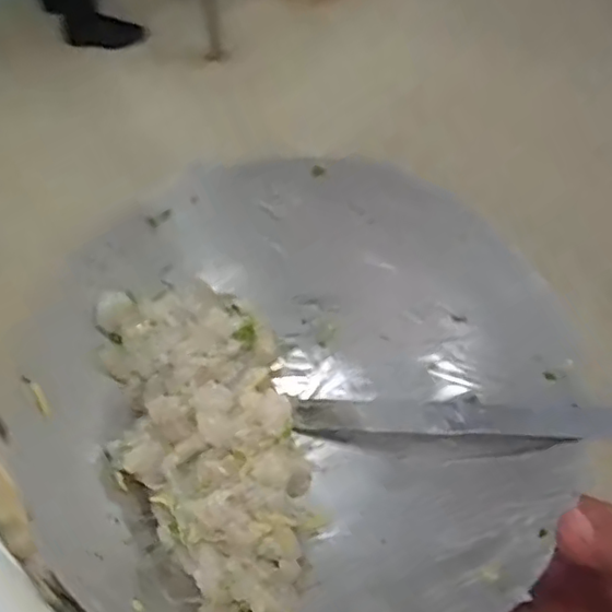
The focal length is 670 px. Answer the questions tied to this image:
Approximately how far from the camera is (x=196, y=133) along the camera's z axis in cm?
203.7

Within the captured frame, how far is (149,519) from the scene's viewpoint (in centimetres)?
35.4

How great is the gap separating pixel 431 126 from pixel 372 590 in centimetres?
175.4

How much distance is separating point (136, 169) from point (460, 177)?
96.9 cm

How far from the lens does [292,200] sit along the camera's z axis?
42.3 centimetres

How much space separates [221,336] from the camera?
0.388 m

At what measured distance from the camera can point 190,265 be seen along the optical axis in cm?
42.2

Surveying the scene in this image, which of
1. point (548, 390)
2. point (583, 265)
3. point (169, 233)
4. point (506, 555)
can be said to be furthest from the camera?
point (583, 265)

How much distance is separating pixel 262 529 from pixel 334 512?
0.066 meters

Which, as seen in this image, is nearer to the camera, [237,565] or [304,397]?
[237,565]

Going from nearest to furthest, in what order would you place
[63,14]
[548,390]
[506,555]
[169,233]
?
[506,555] → [548,390] → [169,233] → [63,14]

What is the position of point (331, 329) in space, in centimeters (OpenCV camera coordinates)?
(1.6, 1.7, 43.7)

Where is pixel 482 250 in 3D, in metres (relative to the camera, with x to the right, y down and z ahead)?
(0.099, -0.028, 0.389)

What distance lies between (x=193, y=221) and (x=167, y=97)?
1928 millimetres

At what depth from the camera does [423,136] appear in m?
1.933

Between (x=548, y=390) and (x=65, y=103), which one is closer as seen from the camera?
(x=548, y=390)

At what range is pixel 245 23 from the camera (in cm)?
224.3

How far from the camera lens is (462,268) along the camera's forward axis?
39.9 centimetres

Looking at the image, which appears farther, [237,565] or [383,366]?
[383,366]

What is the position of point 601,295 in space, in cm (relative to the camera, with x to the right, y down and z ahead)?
(79.6, -1.6, 184.6)

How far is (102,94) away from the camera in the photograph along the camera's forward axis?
2220 millimetres

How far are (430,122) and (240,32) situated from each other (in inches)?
27.02

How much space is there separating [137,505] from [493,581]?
0.195 m
